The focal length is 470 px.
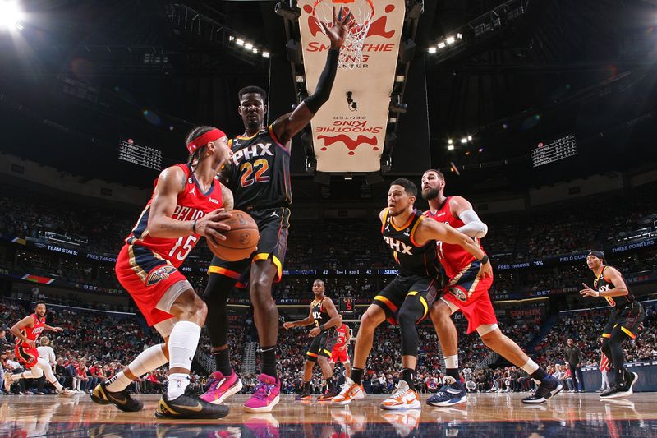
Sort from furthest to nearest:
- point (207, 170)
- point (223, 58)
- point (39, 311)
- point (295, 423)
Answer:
point (223, 58) → point (39, 311) → point (207, 170) → point (295, 423)

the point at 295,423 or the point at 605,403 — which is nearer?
the point at 295,423

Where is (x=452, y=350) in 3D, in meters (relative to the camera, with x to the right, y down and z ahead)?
(1.24, 1.32, 4.75)

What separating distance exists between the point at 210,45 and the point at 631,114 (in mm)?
19590

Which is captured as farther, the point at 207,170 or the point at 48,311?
the point at 48,311

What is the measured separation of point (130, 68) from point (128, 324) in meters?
13.7

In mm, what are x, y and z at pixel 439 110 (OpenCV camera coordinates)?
(5532, -5389, 23594)

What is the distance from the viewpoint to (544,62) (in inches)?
796

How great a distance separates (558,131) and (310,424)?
82.5 ft

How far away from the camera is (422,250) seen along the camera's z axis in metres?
4.46

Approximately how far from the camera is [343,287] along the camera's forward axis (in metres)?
30.2

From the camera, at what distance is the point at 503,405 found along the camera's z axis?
4.66 meters

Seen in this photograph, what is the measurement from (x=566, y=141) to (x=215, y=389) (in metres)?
23.4

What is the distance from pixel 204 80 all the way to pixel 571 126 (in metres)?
18.2

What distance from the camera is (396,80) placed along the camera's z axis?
8164 mm

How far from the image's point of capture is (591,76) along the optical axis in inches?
846

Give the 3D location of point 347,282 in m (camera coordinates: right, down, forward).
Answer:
(1.24, 4.06, 30.47)

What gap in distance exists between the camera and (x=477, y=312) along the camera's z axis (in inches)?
189

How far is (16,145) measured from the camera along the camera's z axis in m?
24.5

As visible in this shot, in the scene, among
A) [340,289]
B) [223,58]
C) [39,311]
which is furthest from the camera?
[340,289]

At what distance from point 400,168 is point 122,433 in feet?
26.2

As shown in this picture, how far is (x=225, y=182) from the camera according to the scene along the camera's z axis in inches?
153

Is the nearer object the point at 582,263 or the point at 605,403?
the point at 605,403
